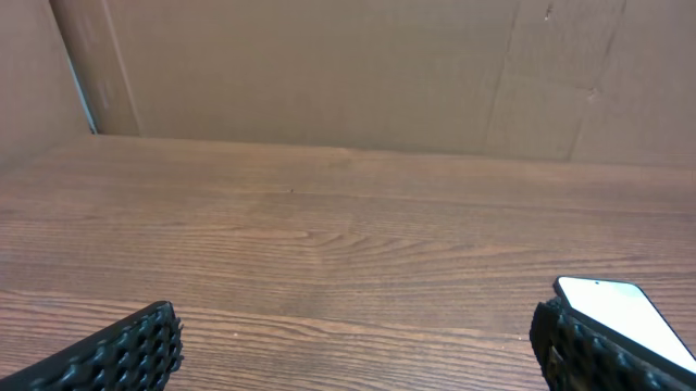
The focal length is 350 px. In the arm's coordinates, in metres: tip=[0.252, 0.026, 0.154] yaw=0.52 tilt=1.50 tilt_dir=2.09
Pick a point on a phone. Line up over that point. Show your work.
Phone: at (607, 303)
Where the gripper would land: below the image
Error right in the image: about 0.237 m
Error up in the image: about 0.157 m
Image right, in the arm's axes = (cos(yaw), sin(yaw)) = (cos(0.52), sin(0.52)) = (0.868, 0.497)
Image up, in the arm's axes = (-sin(yaw), cos(yaw)) = (-0.497, 0.868)
Move = error right * image right + error up * image up = 0.237 * (0.868, 0.497) + 0.157 * (-0.497, 0.868) = (0.128, 0.254) m
Goal = tip + move = (0.252, 0.026) + (0.128, 0.254) = (0.380, 0.280) m
Length of the move = sqrt(0.128^2 + 0.254^2) = 0.284 m
Lined up before the move (within 0.02 m)? 0.284 >= 0.02, so no
